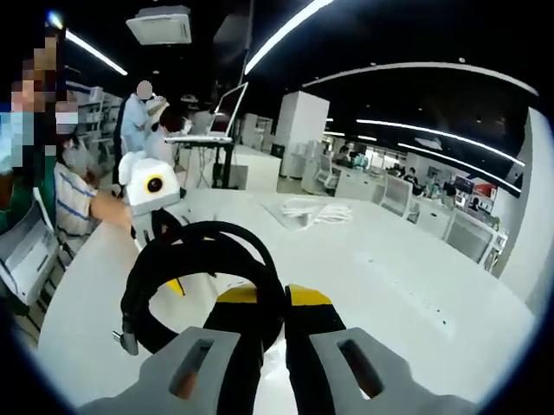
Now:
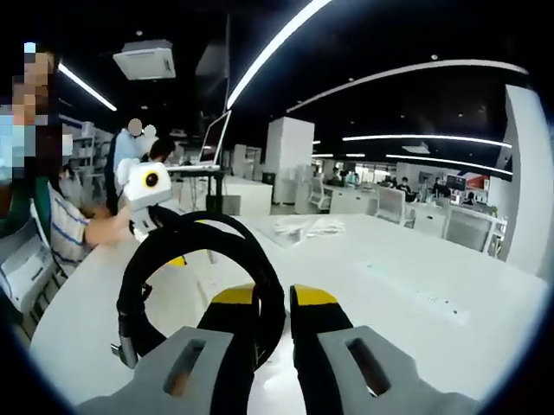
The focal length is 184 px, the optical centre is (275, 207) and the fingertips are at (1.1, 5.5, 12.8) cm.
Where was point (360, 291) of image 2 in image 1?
[359, 286]
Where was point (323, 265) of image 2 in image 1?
[327, 254]
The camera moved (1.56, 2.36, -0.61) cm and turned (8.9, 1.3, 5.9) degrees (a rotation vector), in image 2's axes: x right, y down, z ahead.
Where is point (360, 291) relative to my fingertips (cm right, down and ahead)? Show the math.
Match in image 1: (359, 286)
Lens distortion: too large to triangulate
Depth by eye ≈ 27.2 cm
Right of the camera ≈ 14.8 cm
Down from the camera ≈ 14.8 cm
Offset = (right, down, depth) - fingertips = (14.8, 14.8, 27.2) - (1.1, 5.5, 12.8) = (13.7, 9.3, 14.4) cm
If I closed now, would that point be between the fingertips? no
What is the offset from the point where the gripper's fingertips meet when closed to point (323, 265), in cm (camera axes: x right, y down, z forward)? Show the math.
Match in image 1: (327, 254)
Lens distortion: too large to triangulate
Depth by eye ≈ 36.8 cm
Right of the camera ≈ 10.1 cm
Down from the camera ≈ 12.5 cm
Offset = (right, down, depth) - fingertips = (10.1, 12.5, 36.8) - (1.1, 5.5, 12.8) = (9.0, 7.0, 24.0) cm
If I closed now, would that point be between the fingertips? no
